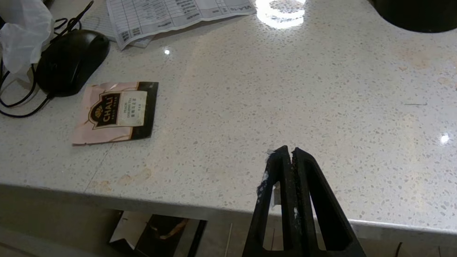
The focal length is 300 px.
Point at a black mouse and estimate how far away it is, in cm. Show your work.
Position in the image: (73, 56)
Edge pixels: (45, 91), (93, 31)
Span in the image = sqrt((93 - 45)^2 + (91 - 31)^2) = 77 px
Physical span ≈ 11.2 cm
Depth = focal length * physical span / span in the image = 300 * 11.2 / 77 = 43.6 cm
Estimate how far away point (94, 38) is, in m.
0.429
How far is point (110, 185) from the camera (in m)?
0.334
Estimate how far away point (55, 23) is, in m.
0.484
